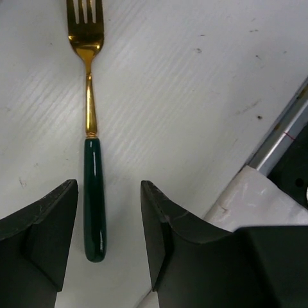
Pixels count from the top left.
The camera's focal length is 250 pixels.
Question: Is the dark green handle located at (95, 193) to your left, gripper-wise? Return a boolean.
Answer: true

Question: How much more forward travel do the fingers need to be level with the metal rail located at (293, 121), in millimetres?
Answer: about 44 mm

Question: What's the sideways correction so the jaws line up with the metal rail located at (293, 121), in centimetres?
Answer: 12.3 cm to the right

